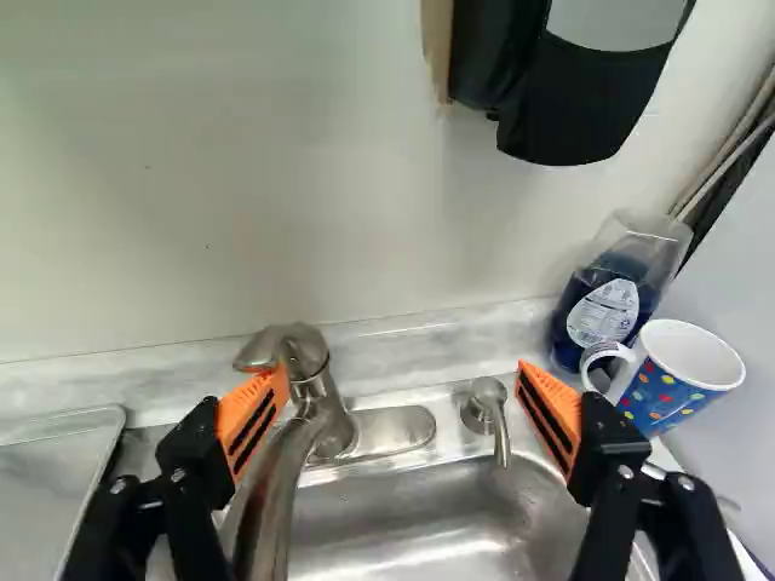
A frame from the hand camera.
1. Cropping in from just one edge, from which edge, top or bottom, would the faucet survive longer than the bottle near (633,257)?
top
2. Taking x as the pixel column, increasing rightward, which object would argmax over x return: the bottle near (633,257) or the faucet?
the bottle
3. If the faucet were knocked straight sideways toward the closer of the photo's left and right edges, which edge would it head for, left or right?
left
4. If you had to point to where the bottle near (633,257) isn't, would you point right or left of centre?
left
